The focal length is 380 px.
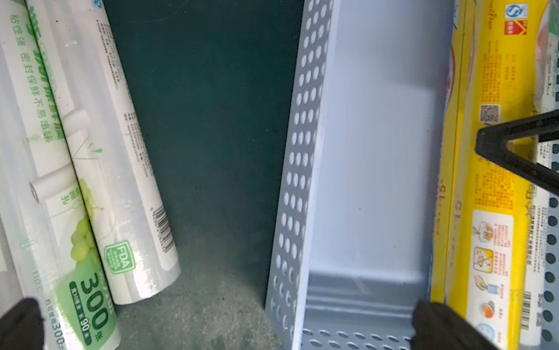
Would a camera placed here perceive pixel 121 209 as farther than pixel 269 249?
No

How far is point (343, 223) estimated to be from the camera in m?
0.341

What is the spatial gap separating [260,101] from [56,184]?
0.532ft

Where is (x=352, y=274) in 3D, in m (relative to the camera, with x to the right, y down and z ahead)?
(0.059, 0.075, 0.348)

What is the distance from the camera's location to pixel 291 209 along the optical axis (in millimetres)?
288

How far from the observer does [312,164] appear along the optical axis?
244 millimetres

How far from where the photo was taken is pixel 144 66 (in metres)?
0.279

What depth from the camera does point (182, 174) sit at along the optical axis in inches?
11.61

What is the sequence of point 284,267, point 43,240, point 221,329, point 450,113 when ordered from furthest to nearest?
point 450,113 > point 221,329 > point 284,267 > point 43,240

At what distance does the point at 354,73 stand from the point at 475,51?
0.321 feet

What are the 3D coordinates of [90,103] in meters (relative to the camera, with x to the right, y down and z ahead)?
(-0.120, -0.042, 0.226)

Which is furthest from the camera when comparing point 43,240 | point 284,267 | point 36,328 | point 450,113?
point 450,113

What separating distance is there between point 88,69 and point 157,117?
69 mm

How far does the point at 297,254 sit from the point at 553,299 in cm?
24.6

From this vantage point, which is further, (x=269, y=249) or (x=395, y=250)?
(x=395, y=250)

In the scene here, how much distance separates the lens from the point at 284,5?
0.313 meters

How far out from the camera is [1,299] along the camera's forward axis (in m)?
0.222

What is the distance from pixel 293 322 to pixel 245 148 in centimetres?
12.6

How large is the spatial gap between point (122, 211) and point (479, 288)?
0.228 meters

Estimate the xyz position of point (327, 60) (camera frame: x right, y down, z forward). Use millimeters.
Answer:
(30, -69, 240)

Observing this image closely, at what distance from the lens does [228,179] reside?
307mm

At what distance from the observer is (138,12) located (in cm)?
27.4

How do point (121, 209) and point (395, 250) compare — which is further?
point (395, 250)
